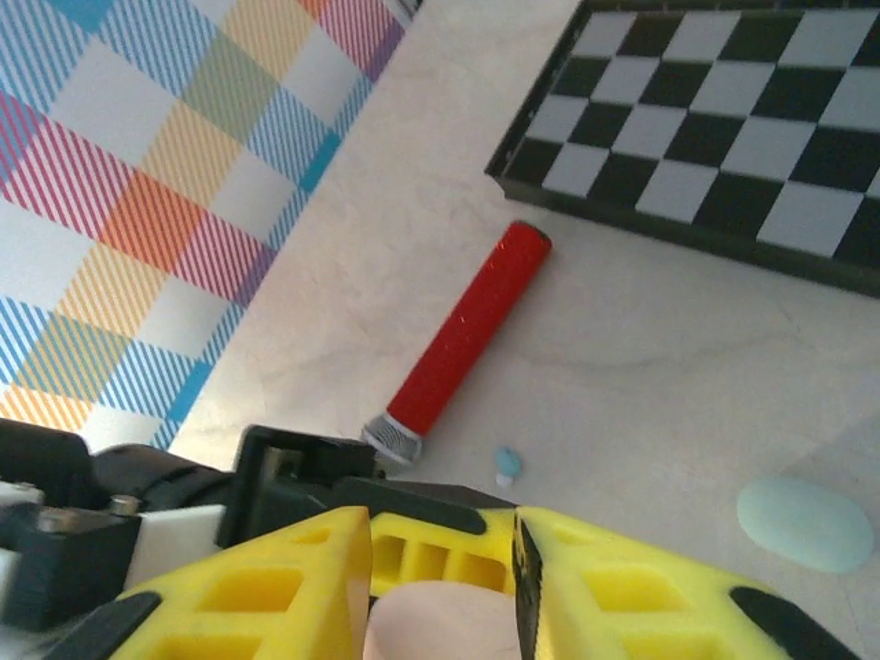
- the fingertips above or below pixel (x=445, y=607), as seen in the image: Above.
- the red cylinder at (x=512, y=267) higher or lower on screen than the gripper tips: Higher.
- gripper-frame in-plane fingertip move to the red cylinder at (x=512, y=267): Right: 0.058 metres / down: 0.069 metres.
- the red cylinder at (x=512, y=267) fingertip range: 0.345 metres.
